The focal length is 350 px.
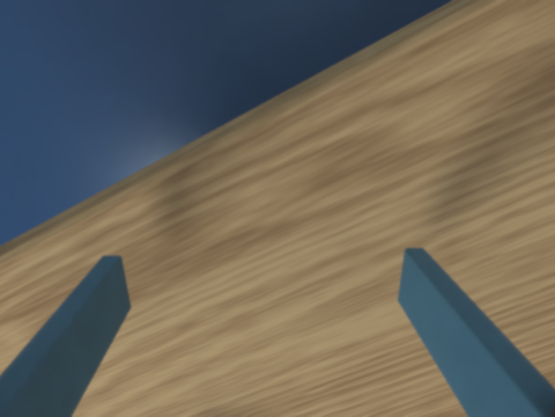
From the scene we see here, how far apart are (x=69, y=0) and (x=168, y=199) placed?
2.841 feet

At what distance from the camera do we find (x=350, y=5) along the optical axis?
2.516ft

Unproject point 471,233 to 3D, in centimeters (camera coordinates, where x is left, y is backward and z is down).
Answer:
(-6.6, -12.2, 0.8)

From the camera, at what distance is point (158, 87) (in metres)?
0.815

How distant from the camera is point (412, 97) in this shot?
0.103m

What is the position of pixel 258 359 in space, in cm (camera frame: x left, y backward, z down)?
(0.8, -14.2, 6.1)

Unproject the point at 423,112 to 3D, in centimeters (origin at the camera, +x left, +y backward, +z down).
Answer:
(-4.3, -10.5, -2.8)

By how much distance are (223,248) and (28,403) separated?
0.226 feet

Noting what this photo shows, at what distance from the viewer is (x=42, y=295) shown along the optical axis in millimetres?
125

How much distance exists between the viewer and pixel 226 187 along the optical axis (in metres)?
0.112

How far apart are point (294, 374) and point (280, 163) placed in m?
0.091

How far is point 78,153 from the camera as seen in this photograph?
86.9 cm

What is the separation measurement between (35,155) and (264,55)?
2.043ft

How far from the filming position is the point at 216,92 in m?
0.826

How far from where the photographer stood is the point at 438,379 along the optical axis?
0.494ft

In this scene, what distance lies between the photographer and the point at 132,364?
141mm
